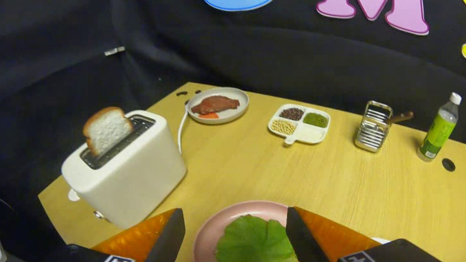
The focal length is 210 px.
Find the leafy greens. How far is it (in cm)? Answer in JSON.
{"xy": [257, 252], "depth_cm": 27.3}
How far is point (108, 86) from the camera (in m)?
0.865
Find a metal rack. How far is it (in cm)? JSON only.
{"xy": [374, 129], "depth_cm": 45.0}
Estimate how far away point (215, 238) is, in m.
0.314
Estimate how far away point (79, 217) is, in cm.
35.8
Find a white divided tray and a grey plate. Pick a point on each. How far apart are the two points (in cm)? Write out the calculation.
White divided tray: at (303, 132), depth: about 52.7 cm
Grey plate: at (237, 96), depth: about 71.7 cm
Difference across the image: about 22.1 cm
Depth difference = 71.7 - 52.7 = 19.0 cm
Straight-line distance = sqrt(difference across the image^2 + depth difference^2) = sqrt(22.1^2 + 19.0^2) = 29.1 cm
